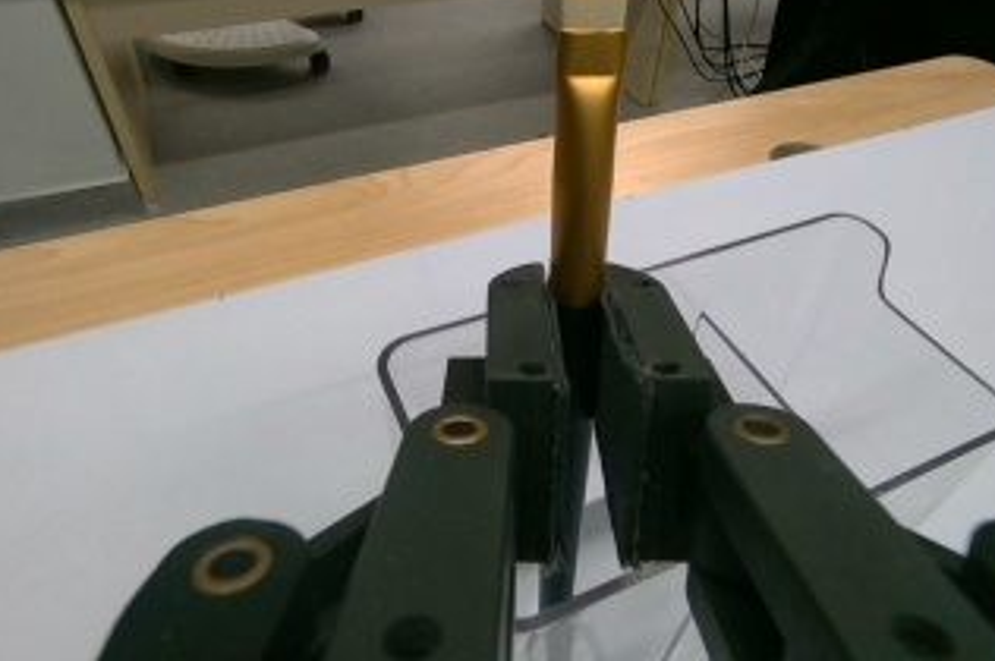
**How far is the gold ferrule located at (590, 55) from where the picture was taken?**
Roughly 88 mm

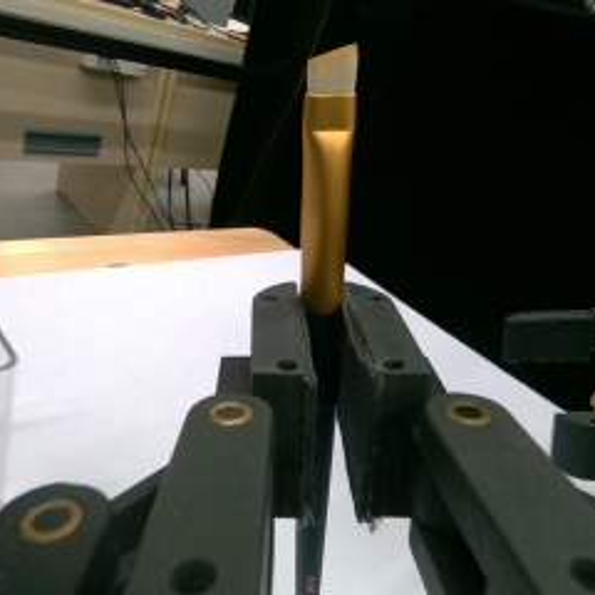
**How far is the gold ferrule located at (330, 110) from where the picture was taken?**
Roughly 88 mm

